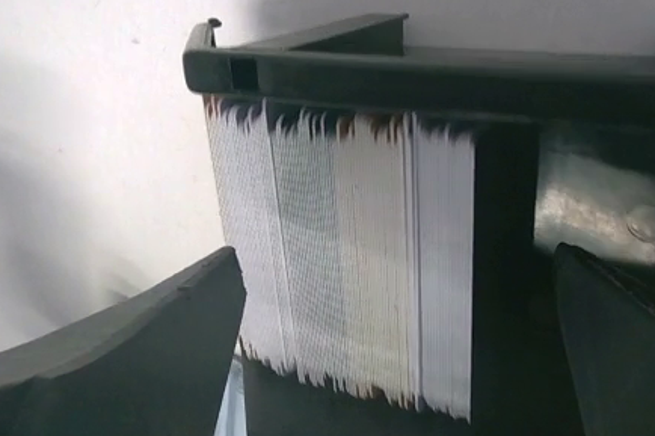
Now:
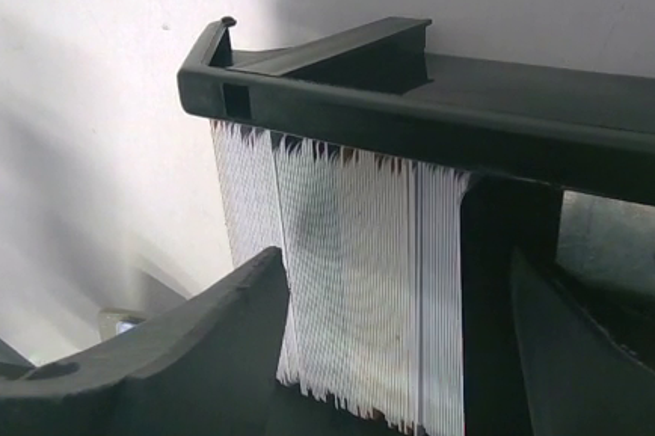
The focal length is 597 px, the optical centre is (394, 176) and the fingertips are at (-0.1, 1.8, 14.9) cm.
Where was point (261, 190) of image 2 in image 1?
[257, 173]
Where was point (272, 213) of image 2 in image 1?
[267, 194]
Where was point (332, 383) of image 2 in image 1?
[330, 366]
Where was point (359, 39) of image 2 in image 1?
[343, 28]
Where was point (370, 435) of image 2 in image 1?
[370, 413]
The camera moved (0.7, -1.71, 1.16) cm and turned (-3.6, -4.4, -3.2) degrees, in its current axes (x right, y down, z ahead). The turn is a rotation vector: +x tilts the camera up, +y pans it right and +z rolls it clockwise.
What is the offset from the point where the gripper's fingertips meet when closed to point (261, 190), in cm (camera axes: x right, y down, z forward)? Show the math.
In image 1: (257, 173)
Lens distortion: small
Corrected for the turn = (257, 173) rotated by (3.6, 4.4, 3.2) degrees = (306, 129)
Parallax in y = 129 − 190 = -61 px
Pixels from centre = 129 − 176 = -47 px
Depth = (focal length × move down − pixels from centre × move ahead) ÷ parallax = (597 × (-1.71) − (-47) × 1.16) ÷ (-61) = (-1020.87 − (-54.52)) ÷ (-61) = -966.35 ÷ (-61) = 15.8 cm
Right of the camera = (x − centre x) × depth ÷ focal length = (261 − 394) × 15.8 ÷ 597 = -3.5 cm
Down from the camera = (y − centre y) × depth ÷ focal length = (190 − 176) × 15.8 ÷ 597 = 0.4 cm
From the fingertips = (right, down, depth) − fingertips = (-3.5, 0.4, 15.8) − (-0.1, 1.8, 14.9) = (-3.4, -1.4, 0.9) cm
Between the fingers? no
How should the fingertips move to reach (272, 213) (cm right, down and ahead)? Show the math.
In image 1: (267, 194)
Lens distortion: small
Corrected for the turn = (267, 194) rotated by (3.6, 4.4, 3.2) degrees = (314, 151)
Parallax in y = 151 − 213 = -62 px
Pixels from centre = 151 − 176 = -25 px
Depth = (focal length × move down − pixels from centre × move ahead) ÷ parallax = (597 × (-1.71) − (-25) × 1.16) ÷ (-62) = (-1020.87 − (-29)) ÷ (-62) = -991.87 ÷ (-62) = 16.0 cm
Right of the camera = (x − centre x) × depth ÷ focal length = (272 − 394) × 16.0 ÷ 597 = -3.3 cm
Down from the camera = (y − centre y) × depth ÷ focal length = (213 − 176) × 16.0 ÷ 597 = 1.0 cm
From the fingertips = (right, down, depth) − fingertips = (-3.3, 1.0, 16.0) − (-0.1, 1.8, 14.9) = (-3.2, -0.8, 1.1) cm
Between the fingers? maybe
